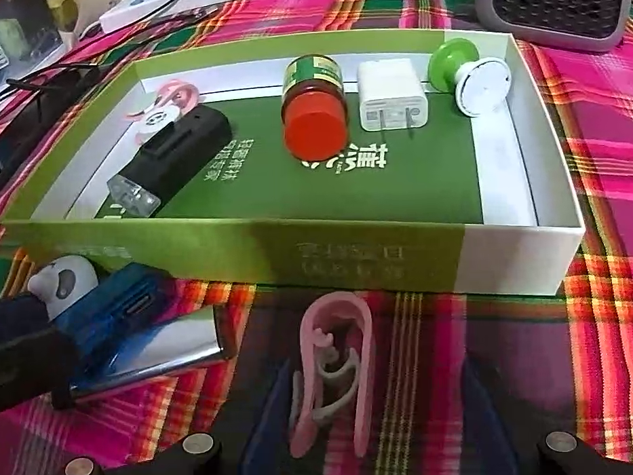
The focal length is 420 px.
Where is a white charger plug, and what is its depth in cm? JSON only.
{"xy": [392, 94], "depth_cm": 18.6}
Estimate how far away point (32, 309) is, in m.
0.115
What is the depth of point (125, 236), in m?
0.133
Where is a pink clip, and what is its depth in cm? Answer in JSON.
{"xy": [334, 372], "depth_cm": 12.6}
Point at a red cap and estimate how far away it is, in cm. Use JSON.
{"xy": [314, 108], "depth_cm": 16.7}
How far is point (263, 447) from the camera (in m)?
0.081
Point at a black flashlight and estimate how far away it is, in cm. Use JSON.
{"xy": [171, 162], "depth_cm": 17.4}
